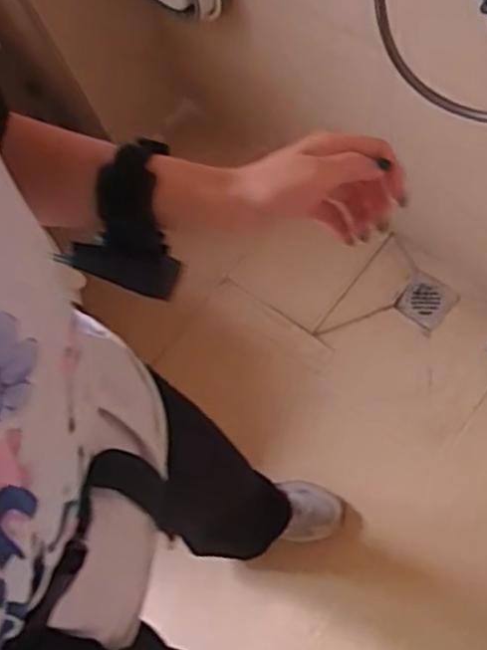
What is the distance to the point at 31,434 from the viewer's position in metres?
0.319

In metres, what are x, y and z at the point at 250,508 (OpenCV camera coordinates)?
(0.015, 0.298, 1.206)

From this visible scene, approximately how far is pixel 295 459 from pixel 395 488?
197 millimetres

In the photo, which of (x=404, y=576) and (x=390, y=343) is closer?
(x=404, y=576)

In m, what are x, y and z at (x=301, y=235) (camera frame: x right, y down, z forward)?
(0.123, -0.189, 1.508)

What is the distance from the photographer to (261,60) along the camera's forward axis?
121.1 centimetres

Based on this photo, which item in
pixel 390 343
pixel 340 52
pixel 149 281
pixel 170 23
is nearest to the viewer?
pixel 149 281

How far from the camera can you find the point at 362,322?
1476 mm

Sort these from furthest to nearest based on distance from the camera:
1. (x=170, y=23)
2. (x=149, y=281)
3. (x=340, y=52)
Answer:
1. (x=170, y=23)
2. (x=340, y=52)
3. (x=149, y=281)

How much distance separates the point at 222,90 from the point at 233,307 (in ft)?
1.448

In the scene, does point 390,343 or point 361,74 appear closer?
point 361,74

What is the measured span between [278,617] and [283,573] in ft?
0.238

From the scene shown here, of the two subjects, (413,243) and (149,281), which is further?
(413,243)

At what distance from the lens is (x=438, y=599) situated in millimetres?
1273

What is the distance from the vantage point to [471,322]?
1431mm

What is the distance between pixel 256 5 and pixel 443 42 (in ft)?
1.153

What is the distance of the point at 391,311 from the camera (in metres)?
1.465

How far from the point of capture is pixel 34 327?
30.8cm

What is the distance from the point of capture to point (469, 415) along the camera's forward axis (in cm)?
135.5

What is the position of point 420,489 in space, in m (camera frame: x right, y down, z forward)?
(0.334, 0.307, 1.344)

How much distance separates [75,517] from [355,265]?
45.74 inches

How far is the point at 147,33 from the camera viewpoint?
126.2 cm

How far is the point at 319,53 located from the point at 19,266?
0.948 meters
